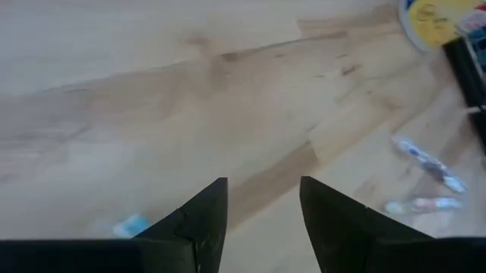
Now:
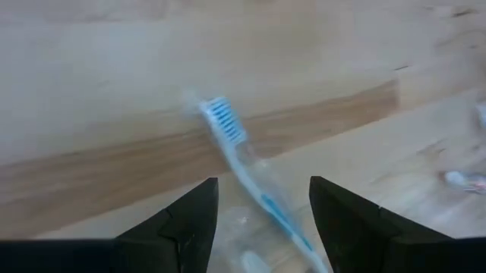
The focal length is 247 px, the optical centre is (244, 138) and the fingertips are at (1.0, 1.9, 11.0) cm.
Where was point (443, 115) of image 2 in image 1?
[364, 155]
